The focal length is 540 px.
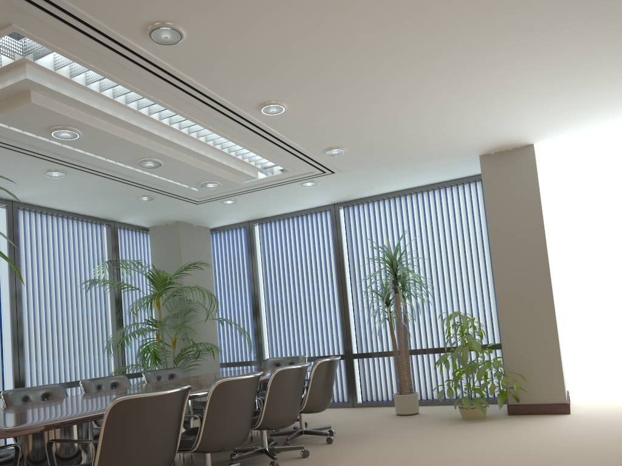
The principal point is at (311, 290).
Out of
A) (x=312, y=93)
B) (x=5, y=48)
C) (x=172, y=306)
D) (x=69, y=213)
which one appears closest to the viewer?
(x=5, y=48)

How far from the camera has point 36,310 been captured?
6.70 metres

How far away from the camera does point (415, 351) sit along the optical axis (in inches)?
294

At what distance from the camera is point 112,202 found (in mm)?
6964

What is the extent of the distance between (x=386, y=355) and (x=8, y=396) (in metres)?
4.75

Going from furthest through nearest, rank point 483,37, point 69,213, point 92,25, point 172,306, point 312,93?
point 172,306
point 69,213
point 312,93
point 483,37
point 92,25

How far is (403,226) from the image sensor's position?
7.75m

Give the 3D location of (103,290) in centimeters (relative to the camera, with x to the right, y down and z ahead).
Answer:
(-302, 1, 779)

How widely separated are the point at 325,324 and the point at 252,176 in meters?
2.96

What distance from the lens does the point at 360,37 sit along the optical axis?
3573 mm

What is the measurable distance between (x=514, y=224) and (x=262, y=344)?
422 centimetres

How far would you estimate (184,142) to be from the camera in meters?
4.98

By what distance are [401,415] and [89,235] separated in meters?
4.97

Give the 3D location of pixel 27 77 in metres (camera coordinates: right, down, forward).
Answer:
(-1.86, -1.40, 3.52)

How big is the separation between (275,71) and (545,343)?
415 centimetres

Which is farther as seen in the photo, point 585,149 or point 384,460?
point 585,149

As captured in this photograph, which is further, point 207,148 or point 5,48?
point 207,148

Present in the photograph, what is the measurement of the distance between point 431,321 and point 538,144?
270 centimetres

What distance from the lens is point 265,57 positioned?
3.71 meters

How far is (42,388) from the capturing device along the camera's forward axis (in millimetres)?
5049

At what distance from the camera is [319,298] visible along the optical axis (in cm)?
828

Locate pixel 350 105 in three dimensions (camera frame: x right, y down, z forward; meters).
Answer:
(0.34, -1.59, 4.63)

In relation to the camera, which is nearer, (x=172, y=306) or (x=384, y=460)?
(x=384, y=460)
